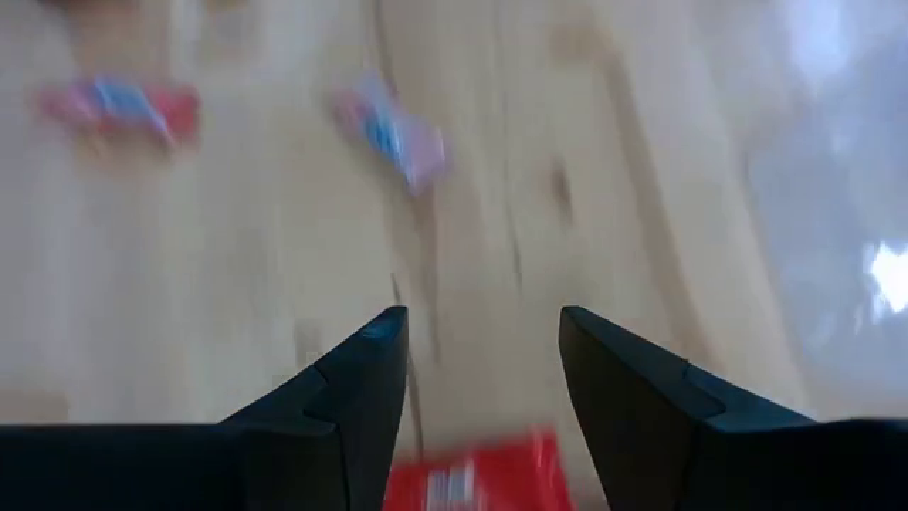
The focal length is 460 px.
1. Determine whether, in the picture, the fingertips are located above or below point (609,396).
above
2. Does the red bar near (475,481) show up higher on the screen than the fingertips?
no
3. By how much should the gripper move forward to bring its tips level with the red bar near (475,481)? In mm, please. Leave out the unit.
32
